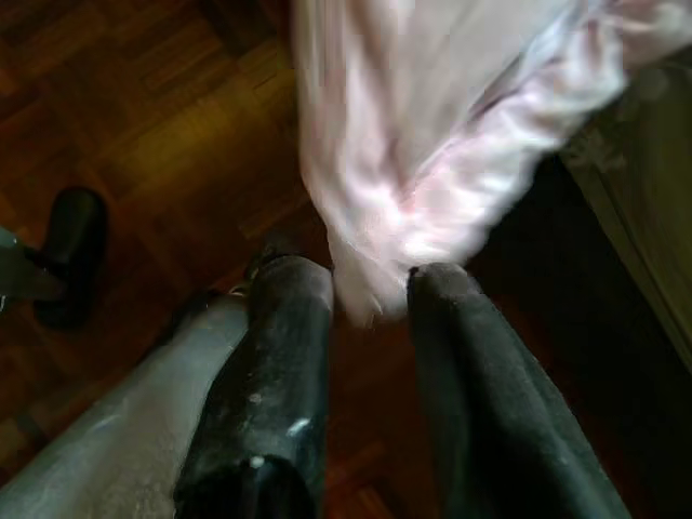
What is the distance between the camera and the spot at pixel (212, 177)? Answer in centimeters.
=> 64.1 cm
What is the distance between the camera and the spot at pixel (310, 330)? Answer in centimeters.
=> 6.8 cm
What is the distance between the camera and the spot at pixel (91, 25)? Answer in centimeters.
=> 62.3 cm
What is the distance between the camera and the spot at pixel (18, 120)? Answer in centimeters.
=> 62.9 cm
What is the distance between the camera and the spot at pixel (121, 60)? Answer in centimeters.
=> 62.6 cm
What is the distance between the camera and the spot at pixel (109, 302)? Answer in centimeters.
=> 64.7 cm
